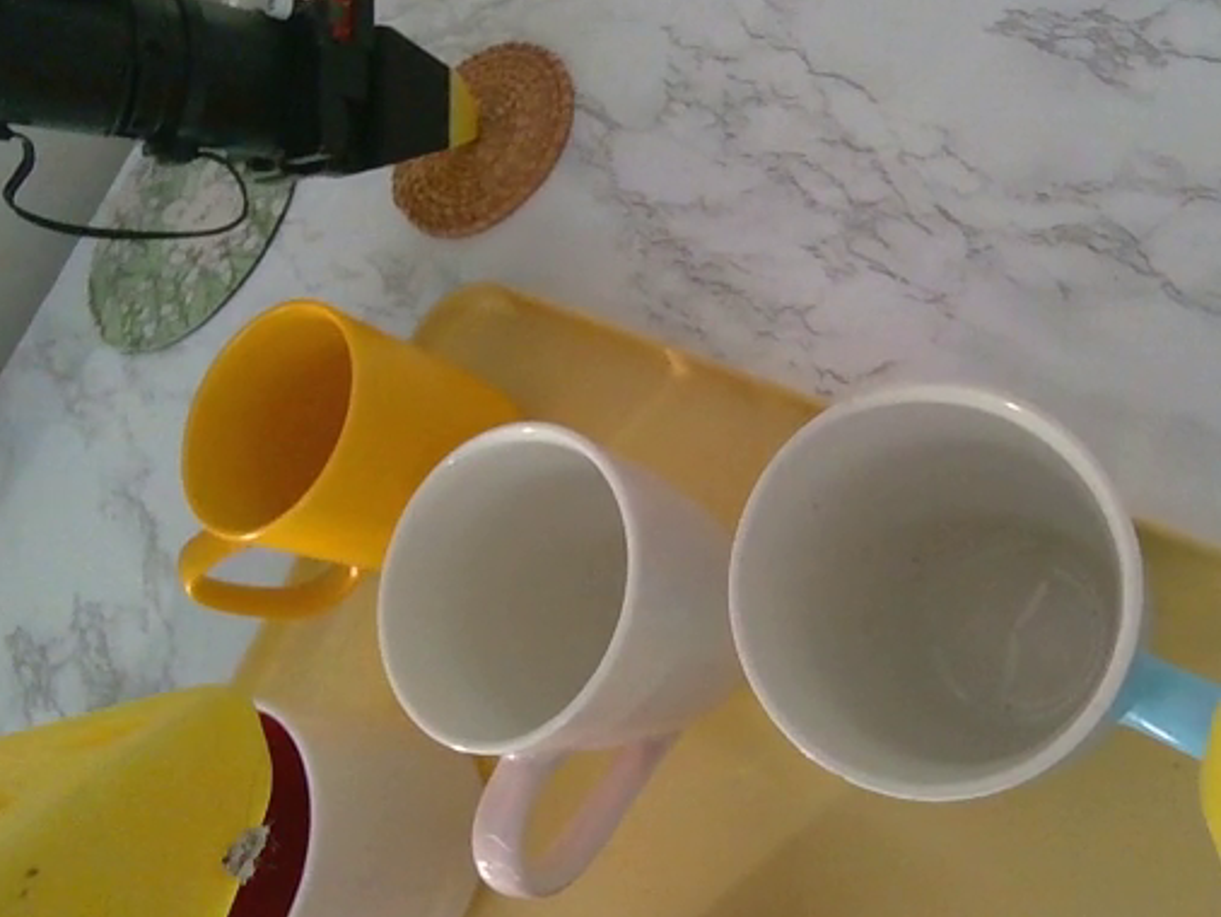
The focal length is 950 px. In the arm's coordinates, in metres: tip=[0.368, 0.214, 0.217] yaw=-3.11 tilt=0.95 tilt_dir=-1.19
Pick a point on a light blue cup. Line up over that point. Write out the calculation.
Light blue cup: pixel (939, 604)
Going straight down, the gripper lands at: (963, 775)
Offset right in the image ≈ -0.024 m
Offset up in the image ≈ 0.050 m
Image right, in the arm's axes = (cos(yaw), sin(yaw)) = (cos(-3.11), sin(-3.11)) = (-1.000, -0.032)
Image up, in the arm's axes = (-sin(yaw), cos(yaw)) = (0.032, -1.000)
Move = offset right · image right + offset up · image up = -0.024 · (-1.000, -0.032) + 0.050 · (0.032, -1.000) = (0.026, -0.049) m
Goal = tip + move = (0.368, 0.214) + (0.026, -0.049) = (0.394, 0.165) m
Length of the move = √(0.026² + (-0.049)²) = 0.055 m
Already lined up (within 0.02 m)? 0.055 ≥ 0.02, so no
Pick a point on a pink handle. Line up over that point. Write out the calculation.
Pink handle: pixel (512, 792)
Going straight down, the gripper lands at: (963, 775)
Offset right in the image ≈ -0.114 m
Offset up in the image ≈ -0.002 m
Image right, in the arm's axes = (cos(yaw), sin(yaw)) = (cos(-3.11), sin(-3.11)) = (-1.000, -0.032)
Image up, in the arm's axes = (-sin(yaw), cos(yaw)) = (0.032, -1.000)
Move = offset right · image right + offset up · image up = -0.114 · (-1.000, -0.032) + (-0.002) · (0.032, -1.000) = (0.114, 0.006) m
Goal = tip + move = (0.368, 0.214) + (0.114, 0.006) = (0.482, 0.220) m
Length of the move = √(0.114² + 0.006²) = 0.114 m
Already lined up (within 0.02 m)? 0.114 ≥ 0.02, so no
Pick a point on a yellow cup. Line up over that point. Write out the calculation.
Yellow cup: pixel (319, 423)
Going straight down, the gripper lands at: (963, 775)
Offset right in the image ≈ -0.235 m
Offset up in the image ≈ 0.122 m
Image right, in the arm's axes = (cos(yaw), sin(yaw)) = (cos(-3.11), sin(-3.11)) = (-1.000, -0.032)
Image up, in the arm's axes = (-sin(yaw), cos(yaw)) = (0.032, -1.000)
Move = offset right · image right + offset up · image up = -0.235 · (-1.000, -0.032) + 0.122 · (0.032, -1.000) = (0.239, -0.114) m
Goal = tip + move = (0.368, 0.214) + (0.239, -0.114) = (0.607, 0.100) m
Length of the move = √(0.239² + (-0.114)²) = 0.265 m
Already lined up (within 0.02 m)? 0.265 ≥ 0.02, so no
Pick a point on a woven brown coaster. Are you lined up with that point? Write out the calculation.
Woven brown coaster: pixel (464, 189)
Going straight down, the gripper lands at: (963, 775)
Offset right in the image ≈ -0.236 m
Offset up in the image ≈ 0.263 m
Image right, in the arm's axes = (cos(yaw), sin(yaw)) = (cos(-3.11), sin(-3.11)) = (-1.000, -0.032)
Image up, in the arm's axes = (-sin(yaw), cos(yaw)) = (0.032, -1.000)
Move = offset right · image right + offset up · image up = -0.236 · (-1.000, -0.032) + 0.263 · (0.032, -1.000) = (0.244, -0.255) m
Goal = tip + move = (0.368, 0.214) + (0.244, -0.255) = (0.612, -0.041) m
Length of the move = √(0.244² + (-0.255)²) = 0.353 m
Lined up (within 0.02 m)? 0.353 ≥ 0.02, so no
